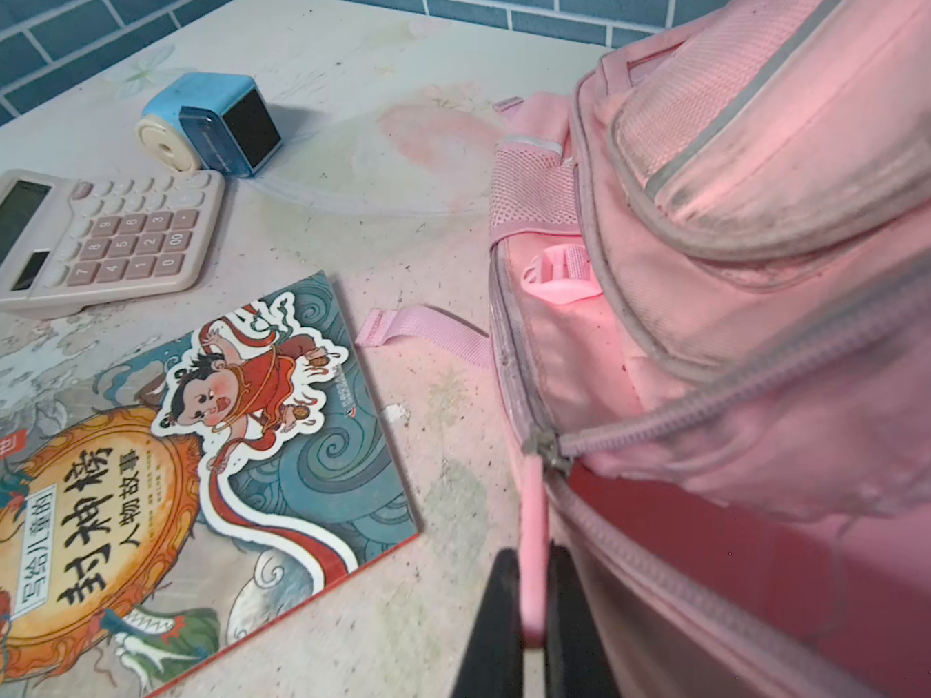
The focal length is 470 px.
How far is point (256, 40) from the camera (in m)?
0.569
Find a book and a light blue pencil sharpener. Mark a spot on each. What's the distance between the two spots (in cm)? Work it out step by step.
Book: pixel (105, 535), depth ≈ 22.7 cm
Light blue pencil sharpener: pixel (206, 124), depth ≈ 35.8 cm
Gap in the image plane ≈ 23.7 cm
Depth gap = 35.8 - 22.7 = 13.1 cm
Distance = √(gap in the image plane² + depth gap²) = √(23.7² + 13.1²) = 27.1 cm
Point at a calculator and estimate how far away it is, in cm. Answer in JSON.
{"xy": [54, 244], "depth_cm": 32.8}
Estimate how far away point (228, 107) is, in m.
0.362
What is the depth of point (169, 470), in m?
0.244
